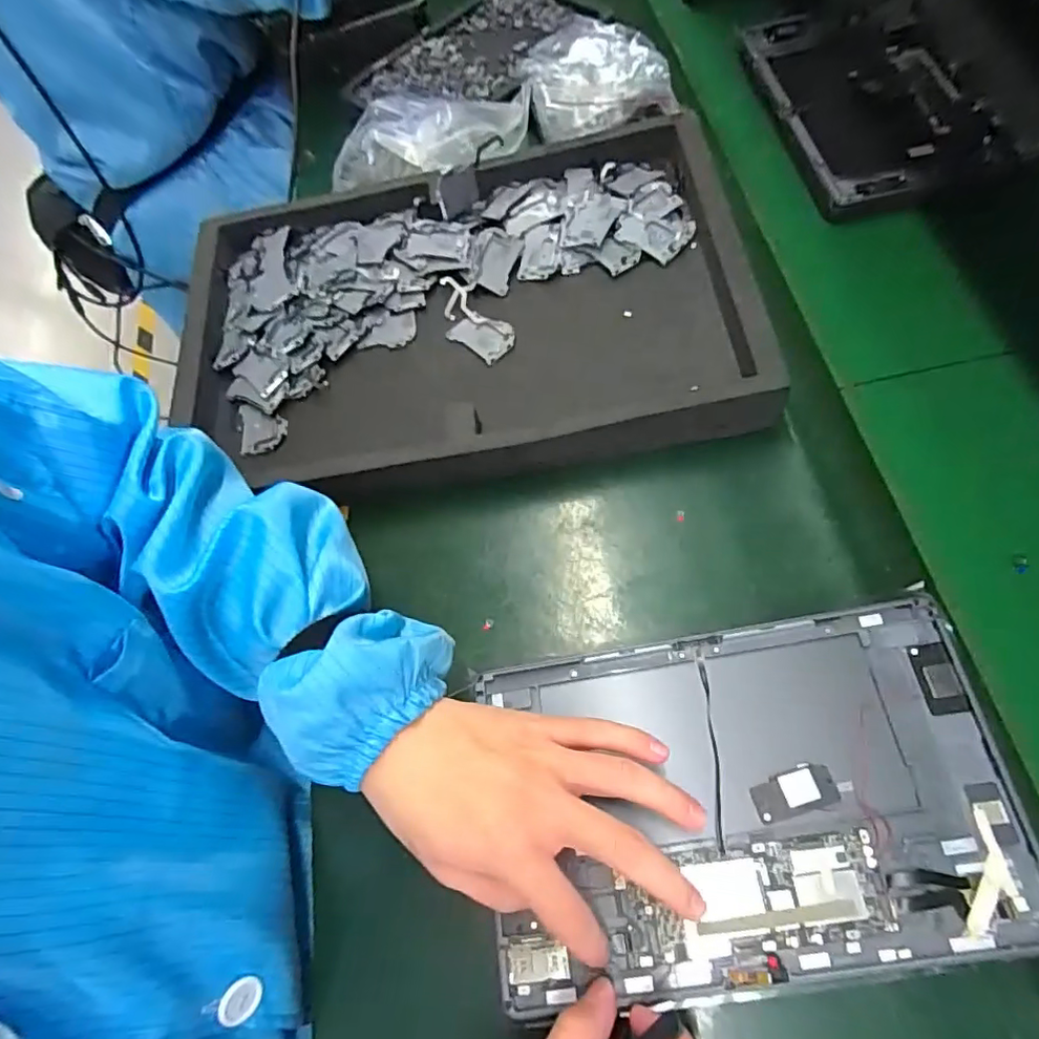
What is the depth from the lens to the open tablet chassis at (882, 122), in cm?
52.9
